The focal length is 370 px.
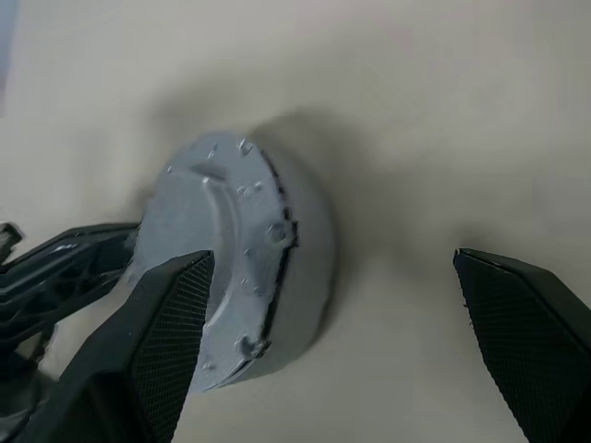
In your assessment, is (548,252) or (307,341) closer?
(548,252)

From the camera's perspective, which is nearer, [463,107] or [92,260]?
[463,107]

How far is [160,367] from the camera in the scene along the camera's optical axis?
0.064 meters

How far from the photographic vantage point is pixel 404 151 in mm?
130

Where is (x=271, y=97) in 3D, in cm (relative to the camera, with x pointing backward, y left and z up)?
(-17.8, 1.2, 6.1)

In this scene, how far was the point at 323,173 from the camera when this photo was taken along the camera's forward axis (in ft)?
0.494

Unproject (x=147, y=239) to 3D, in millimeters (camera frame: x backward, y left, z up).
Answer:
(-152, 63, -7)

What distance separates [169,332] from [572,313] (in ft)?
0.242

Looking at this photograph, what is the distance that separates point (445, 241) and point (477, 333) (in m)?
0.036

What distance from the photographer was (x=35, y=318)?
6.23 inches

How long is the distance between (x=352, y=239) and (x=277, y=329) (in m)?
0.045

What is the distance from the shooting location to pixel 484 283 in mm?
85

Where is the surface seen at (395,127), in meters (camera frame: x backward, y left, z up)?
(-0.133, -0.036, 0.035)

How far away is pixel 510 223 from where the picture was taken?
106mm

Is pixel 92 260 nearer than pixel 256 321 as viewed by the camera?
No

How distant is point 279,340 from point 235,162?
64 millimetres

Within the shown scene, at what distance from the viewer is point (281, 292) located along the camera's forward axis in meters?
0.113

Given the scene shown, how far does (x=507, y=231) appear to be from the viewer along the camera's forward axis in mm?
106

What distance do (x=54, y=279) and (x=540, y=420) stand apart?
0.177 m

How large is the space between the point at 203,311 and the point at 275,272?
1.02 inches

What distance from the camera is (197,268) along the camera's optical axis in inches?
3.39
